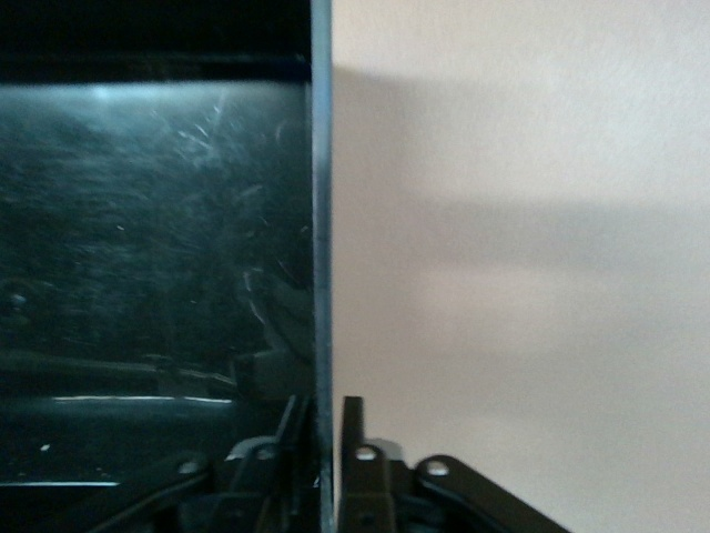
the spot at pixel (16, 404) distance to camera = 0.208 m
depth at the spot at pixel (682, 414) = 0.225 m
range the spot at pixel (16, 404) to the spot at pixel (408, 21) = 0.253 m
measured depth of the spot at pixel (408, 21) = 0.173 m
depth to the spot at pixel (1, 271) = 0.190 m
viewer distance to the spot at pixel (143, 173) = 0.175 m
